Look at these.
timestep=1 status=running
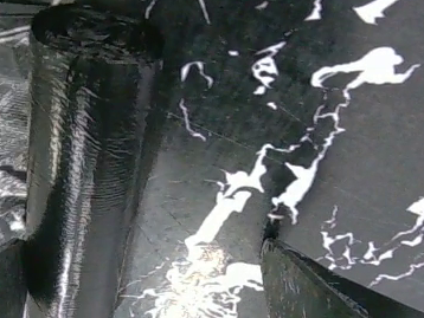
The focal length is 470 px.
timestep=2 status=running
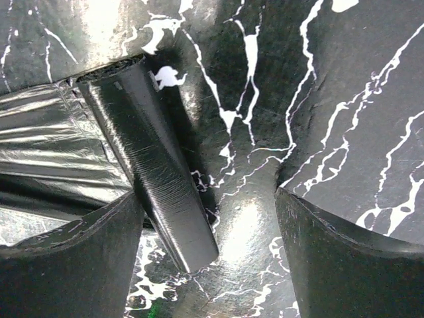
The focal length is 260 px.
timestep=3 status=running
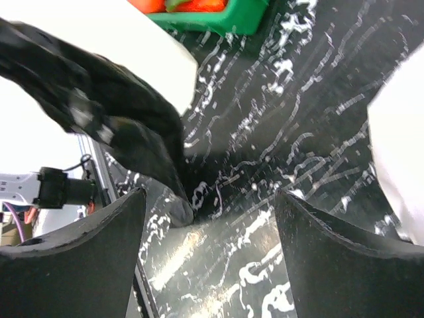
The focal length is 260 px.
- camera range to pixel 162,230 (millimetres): 423
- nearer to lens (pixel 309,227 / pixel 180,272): pixel 309,227
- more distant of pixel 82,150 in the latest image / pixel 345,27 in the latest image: pixel 82,150 in the latest image
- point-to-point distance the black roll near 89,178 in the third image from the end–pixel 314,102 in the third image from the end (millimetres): 61
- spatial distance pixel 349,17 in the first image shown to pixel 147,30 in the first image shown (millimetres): 47
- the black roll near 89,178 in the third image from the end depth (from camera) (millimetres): 113
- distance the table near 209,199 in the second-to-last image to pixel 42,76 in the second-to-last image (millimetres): 109
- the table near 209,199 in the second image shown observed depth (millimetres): 161
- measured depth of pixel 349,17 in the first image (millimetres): 113
